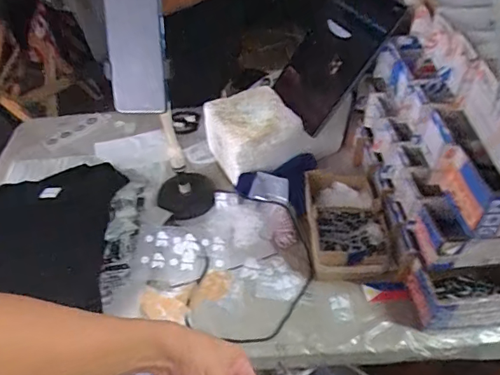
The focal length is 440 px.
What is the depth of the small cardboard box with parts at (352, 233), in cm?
71.0
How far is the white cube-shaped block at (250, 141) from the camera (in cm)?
82.2
